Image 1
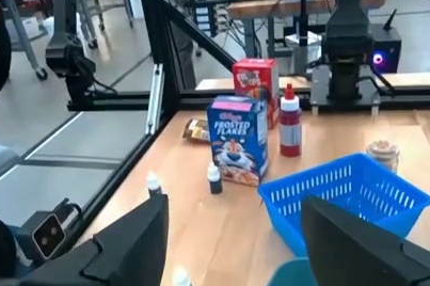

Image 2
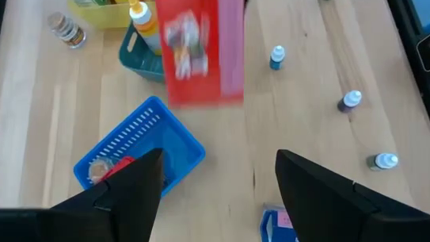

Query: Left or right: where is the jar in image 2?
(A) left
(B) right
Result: A
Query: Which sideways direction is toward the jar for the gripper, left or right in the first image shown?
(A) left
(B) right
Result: B
